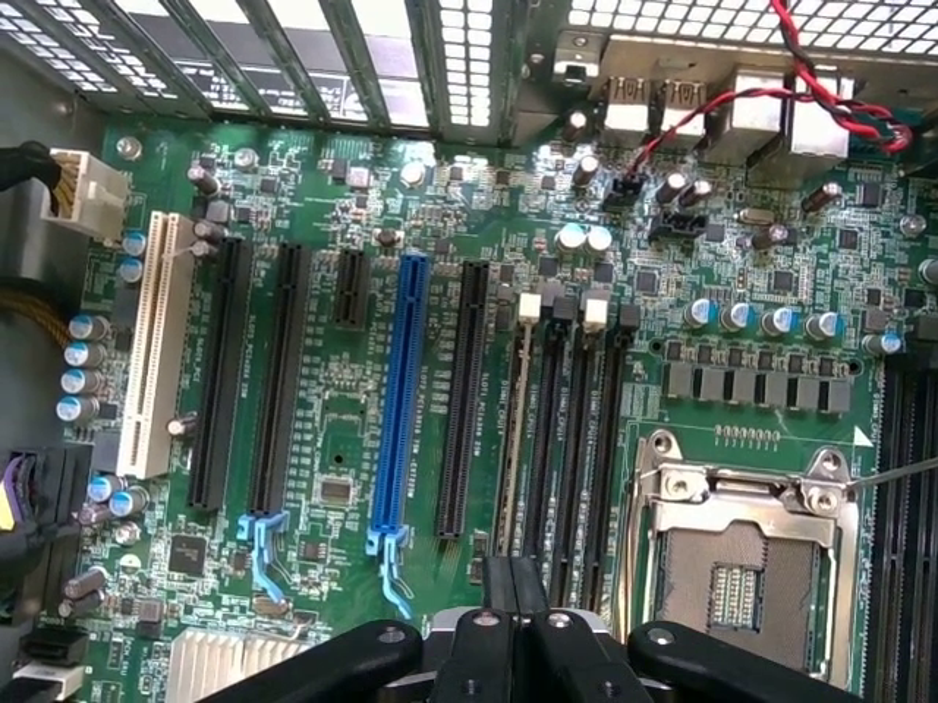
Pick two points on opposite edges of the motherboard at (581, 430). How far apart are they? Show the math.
True size ≈ 27.2 cm
Edges: (59, 408), (878, 444)
Apparent size = √((878 - 59)² + (444 - 408)²) = 820 px
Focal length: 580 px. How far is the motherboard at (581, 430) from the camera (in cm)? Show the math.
Depth = focal length · true size / apparent size = 580 · 27.2 / 820 = 19.2 cm
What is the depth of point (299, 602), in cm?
19.2
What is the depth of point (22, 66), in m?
0.173
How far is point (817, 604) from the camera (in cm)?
18.7
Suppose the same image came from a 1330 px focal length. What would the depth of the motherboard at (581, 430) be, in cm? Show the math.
Depth = focal length · true size / apparent size = 1330 · 27.2 / 820 = 44.1 cm
